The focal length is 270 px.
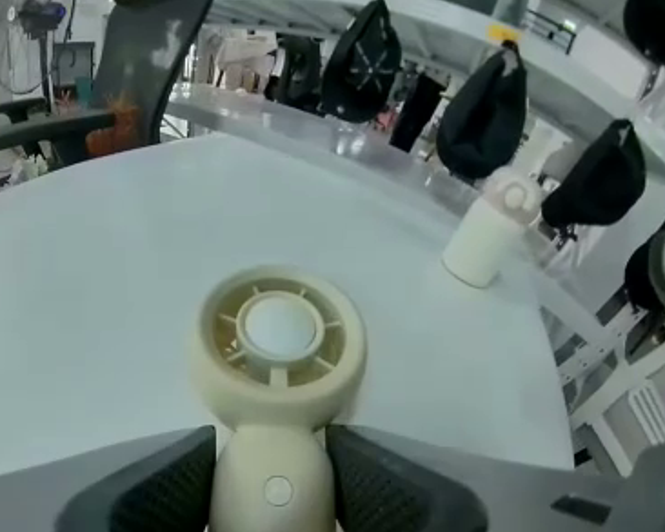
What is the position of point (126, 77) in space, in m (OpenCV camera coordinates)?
(-0.523, -0.547, 0.546)

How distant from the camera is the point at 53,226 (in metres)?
0.17

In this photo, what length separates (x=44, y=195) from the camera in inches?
7.76

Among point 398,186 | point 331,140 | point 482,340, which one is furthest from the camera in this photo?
point 331,140

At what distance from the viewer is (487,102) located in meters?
0.45

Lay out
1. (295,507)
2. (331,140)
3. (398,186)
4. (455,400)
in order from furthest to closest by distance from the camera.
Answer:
(331,140)
(398,186)
(455,400)
(295,507)

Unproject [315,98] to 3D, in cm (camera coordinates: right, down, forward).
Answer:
(-6.0, -90.5, 139.9)

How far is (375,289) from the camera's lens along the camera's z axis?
10.15 inches

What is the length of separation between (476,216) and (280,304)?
27.9cm

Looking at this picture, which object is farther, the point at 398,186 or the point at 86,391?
the point at 398,186

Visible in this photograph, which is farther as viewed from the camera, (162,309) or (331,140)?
(331,140)

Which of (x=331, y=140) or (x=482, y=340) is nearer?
(x=482, y=340)

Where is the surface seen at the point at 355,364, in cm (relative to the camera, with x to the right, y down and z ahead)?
(1.0, 3.8, 10.6)

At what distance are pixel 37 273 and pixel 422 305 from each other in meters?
0.33

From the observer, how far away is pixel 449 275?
1.101ft

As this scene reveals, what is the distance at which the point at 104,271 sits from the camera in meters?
0.16

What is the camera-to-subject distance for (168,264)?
19.1 centimetres

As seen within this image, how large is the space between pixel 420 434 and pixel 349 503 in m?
0.09

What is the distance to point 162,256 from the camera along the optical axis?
0.639 ft

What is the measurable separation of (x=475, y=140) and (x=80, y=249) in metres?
0.60

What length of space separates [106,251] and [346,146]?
776 mm

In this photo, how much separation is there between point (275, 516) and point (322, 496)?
19 millimetres

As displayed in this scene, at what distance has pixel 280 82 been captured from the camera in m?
1.37
